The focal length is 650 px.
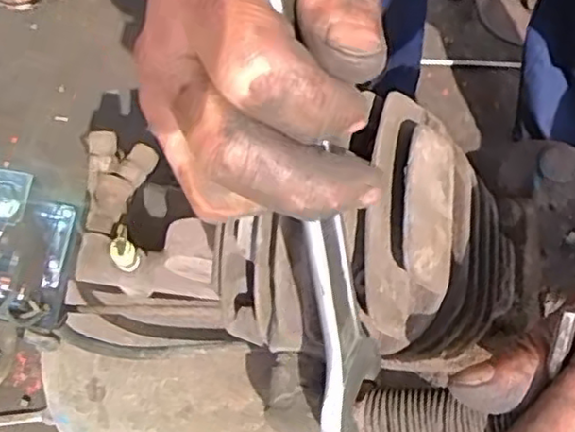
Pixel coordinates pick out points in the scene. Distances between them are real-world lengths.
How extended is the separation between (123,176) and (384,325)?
345 millimetres

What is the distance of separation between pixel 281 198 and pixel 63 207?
0.319 m

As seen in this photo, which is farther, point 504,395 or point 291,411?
point 291,411

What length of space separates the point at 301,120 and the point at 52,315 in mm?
333

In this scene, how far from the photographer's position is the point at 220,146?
18.3cm

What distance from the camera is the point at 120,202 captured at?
1.771 ft

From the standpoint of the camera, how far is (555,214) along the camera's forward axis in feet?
1.245

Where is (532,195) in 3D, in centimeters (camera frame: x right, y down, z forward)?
(14.0, -1.2, 38.5)

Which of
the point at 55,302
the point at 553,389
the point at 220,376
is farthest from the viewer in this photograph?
the point at 220,376

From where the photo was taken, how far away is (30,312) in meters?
0.439

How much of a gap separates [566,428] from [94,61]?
1075 millimetres

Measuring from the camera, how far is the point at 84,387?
0.586m

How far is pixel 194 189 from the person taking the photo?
0.688ft

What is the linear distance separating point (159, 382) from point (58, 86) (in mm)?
709

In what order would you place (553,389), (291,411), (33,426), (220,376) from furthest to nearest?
(33,426) > (220,376) > (291,411) > (553,389)

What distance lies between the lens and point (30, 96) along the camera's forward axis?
3.647 ft

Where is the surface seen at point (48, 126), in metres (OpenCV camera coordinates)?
(-0.403, -0.151, 1.090)

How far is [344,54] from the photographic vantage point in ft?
0.560

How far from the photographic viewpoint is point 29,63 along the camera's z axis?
3.720ft

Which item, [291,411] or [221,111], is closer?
[221,111]

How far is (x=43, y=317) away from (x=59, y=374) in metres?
0.167

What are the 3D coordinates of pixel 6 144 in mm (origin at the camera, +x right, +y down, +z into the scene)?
(-474, -121, 1084)

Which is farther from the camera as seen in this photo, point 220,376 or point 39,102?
point 39,102
